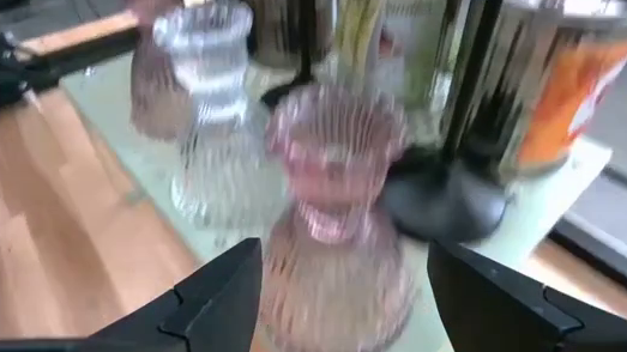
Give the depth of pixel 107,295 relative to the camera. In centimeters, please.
The depth of pixel 107,295 is 32.4 centimeters.

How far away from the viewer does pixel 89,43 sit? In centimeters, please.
Pixel 89,43 is at a depth of 61.6 centimeters.

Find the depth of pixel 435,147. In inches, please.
The range from the camera to pixel 435,147 is 9.2 inches.

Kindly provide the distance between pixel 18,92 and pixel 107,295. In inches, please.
The distance separating pixel 18,92 and pixel 107,295 is roughly 14.3 inches.

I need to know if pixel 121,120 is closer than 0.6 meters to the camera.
yes

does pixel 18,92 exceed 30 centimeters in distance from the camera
yes

